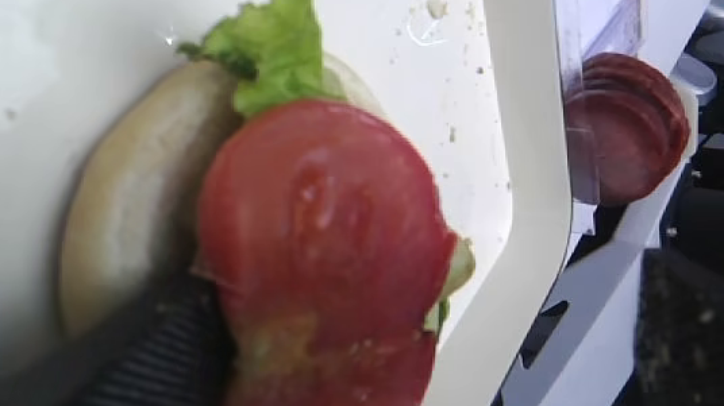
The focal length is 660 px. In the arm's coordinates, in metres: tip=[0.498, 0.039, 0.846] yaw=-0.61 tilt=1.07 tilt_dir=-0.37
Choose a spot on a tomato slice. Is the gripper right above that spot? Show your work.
Tomato slice: pixel (328, 243)
Where the gripper would land: (391, 287)
Offset right in the picture ≈ -0.010 m
Offset up in the picture ≈ 0.011 m
Picture right, in the arm's axes = (cos(yaw), sin(yaw)) = (cos(-0.61), sin(-0.61)) = (0.820, -0.573)
Picture up, in the arm's axes = (-sin(yaw), cos(yaw)) = (0.573, 0.820)
Move = offset right × picture right + offset up × picture up = -0.010 × (0.820, -0.573) + 0.011 × (0.573, 0.820) = (-0.002, 0.015) m
Target = tip + move = (0.498, 0.039) + (-0.002, 0.015) = (0.496, 0.054) m
Length of the move = √((-0.002)² + 0.015²) = 0.015 m
Lined up (within 0.02 m)? 0.015 < 0.02, so yes
